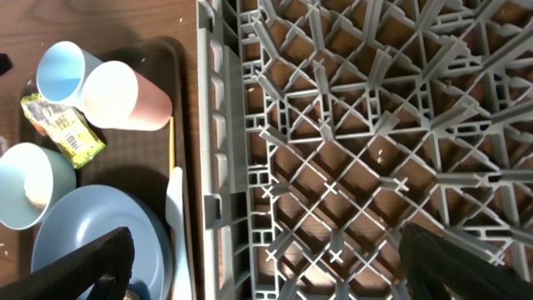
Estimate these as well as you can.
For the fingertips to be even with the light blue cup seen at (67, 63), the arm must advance 11.2 in.
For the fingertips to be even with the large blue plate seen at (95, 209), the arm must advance 9.0 in.
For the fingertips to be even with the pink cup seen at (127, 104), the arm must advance 8.9 in.
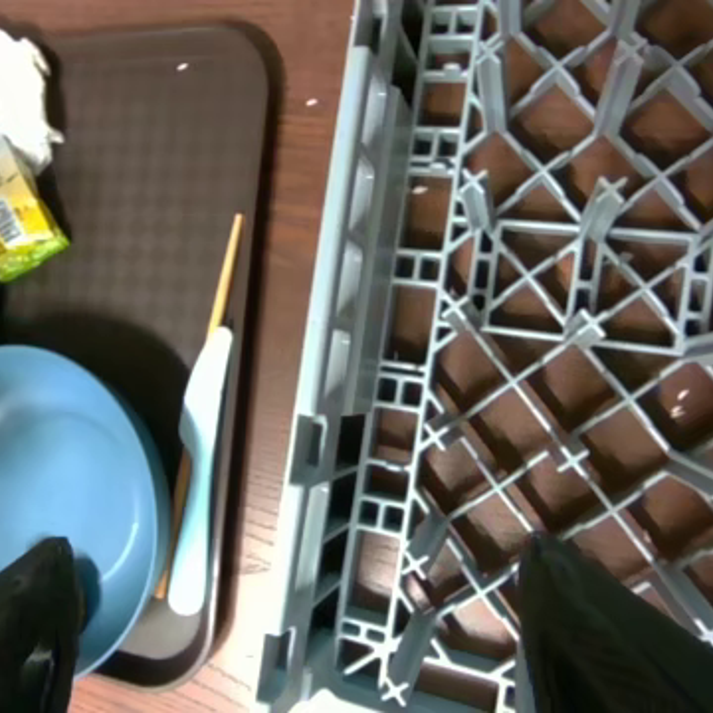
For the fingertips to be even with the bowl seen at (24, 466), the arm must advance 11.3 in.
